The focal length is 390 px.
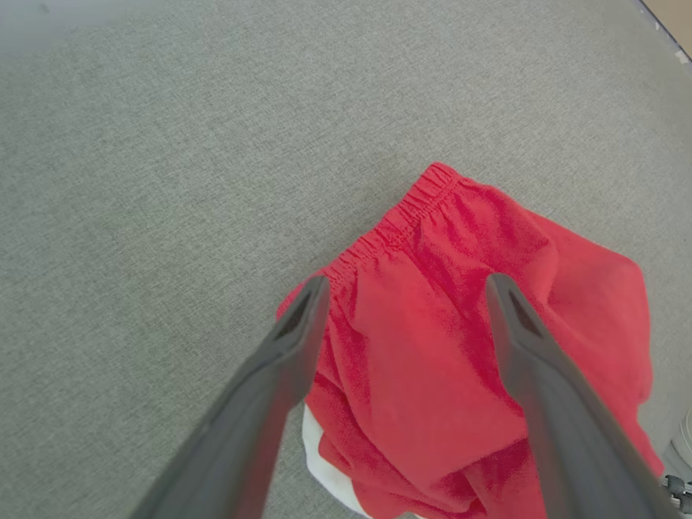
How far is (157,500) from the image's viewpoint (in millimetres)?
58

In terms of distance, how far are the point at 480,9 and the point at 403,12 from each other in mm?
73

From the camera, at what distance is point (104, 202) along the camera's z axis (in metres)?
0.212

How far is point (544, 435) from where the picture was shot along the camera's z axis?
6.5 cm

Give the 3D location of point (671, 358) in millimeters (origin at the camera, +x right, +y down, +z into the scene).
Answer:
(251, 76, 256)

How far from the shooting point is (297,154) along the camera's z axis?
0.776 feet

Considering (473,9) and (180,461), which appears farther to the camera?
(473,9)

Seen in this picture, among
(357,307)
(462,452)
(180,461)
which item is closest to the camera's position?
(180,461)

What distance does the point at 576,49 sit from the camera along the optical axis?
1.050 ft

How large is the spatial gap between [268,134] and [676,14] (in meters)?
1.190

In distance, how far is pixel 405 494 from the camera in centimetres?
15.2

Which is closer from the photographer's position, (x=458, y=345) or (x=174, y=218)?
(x=458, y=345)

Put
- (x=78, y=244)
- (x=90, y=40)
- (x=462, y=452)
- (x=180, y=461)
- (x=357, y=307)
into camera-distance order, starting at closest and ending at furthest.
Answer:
(x=180, y=461)
(x=462, y=452)
(x=357, y=307)
(x=78, y=244)
(x=90, y=40)

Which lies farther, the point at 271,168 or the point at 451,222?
the point at 271,168

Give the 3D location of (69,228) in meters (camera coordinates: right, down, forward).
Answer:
(-0.134, -0.015, 0.205)

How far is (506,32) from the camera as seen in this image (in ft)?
1.011

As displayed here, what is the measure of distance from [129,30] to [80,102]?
61mm

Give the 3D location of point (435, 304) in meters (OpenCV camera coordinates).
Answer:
(0.039, 0.020, 0.163)

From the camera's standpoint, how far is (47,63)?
0.792 feet

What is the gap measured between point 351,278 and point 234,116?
0.132 m

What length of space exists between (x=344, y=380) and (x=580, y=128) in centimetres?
27.8

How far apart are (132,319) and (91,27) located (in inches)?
7.48

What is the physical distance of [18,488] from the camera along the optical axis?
0.543ft
